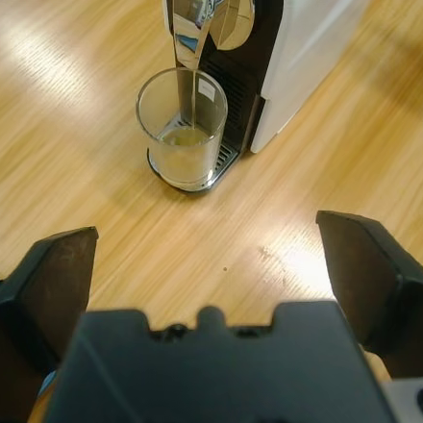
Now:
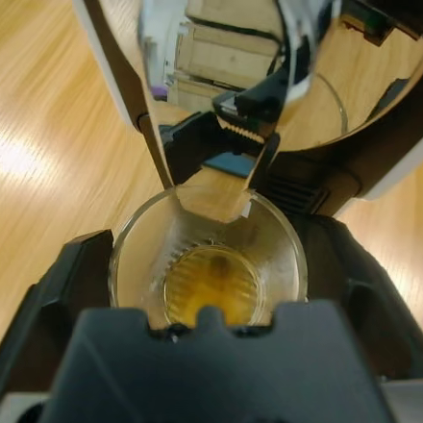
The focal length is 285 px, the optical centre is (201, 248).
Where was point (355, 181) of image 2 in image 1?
[254, 81]
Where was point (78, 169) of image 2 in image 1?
[127, 66]
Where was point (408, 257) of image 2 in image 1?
[312, 181]
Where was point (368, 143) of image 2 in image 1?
[255, 58]
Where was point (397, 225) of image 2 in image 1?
[315, 162]
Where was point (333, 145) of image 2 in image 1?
[244, 57]
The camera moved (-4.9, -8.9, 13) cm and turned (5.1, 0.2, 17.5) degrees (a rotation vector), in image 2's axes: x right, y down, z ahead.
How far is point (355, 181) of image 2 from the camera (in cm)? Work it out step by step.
Same point in image 1: (254, 81)
Lens distortion: small
Without the rotation = (254, 81) rotated by (-5.1, -0.2, -17.5) degrees = (204, 106)
Disparity in x = 204 - 355 = -151 px
Pixels from centre = 204 - 201 = 3 px
Depth = (focal length · move right - pixels from centre · move ahead) / disparity = (285 · (-4.9) - 3 · 13) / (-151) = (-1396.5 - 39) / (-151) = -1435.5 / (-151) = 9.5 cm
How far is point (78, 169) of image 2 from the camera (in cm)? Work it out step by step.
Same point in image 1: (127, 66)
Lens distortion: small
Without the rotation = (127, 66) rotated by (-5.1, -0.2, -17.5) degrees = (84, 128)
Disparity in y = 128 - 169 = -41 px
Pixels from centre = 128 - 248 = -120 px
Depth = (focal length · move down - pixels from centre · move ahead) / disparity = (285 · (-8.9) - (-120) · 13) / (-41) = (-2536.5 - (-1560)) / (-41) = -976.5 / (-41) = 23.8 cm
